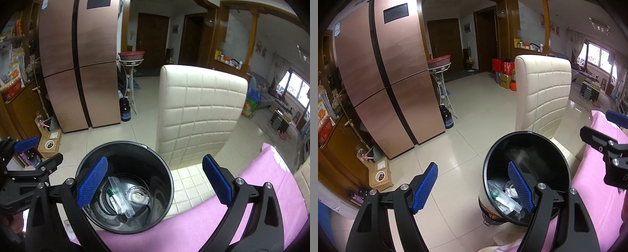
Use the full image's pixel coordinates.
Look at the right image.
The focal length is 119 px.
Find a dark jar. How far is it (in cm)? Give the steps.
Position in the image: (447, 118)
Edge pixels: (443, 104), (450, 128)
Span in the image = sqrt((450 - 443)^2 + (128 - 104)^2) = 25 px
True span ≈ 33.1 cm
Distance from the camera = focal length * true span / span in the image = 119 * 33.1 / 25 = 157.6 cm
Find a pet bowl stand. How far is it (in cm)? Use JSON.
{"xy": [380, 176], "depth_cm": 92.0}
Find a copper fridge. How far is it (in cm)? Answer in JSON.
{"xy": [391, 77], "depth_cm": 78.2}
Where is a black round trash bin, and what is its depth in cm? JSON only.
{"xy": [558, 155], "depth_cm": 24.5}
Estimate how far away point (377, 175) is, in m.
0.915
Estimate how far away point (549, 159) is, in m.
0.272
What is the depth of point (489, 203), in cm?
18.3
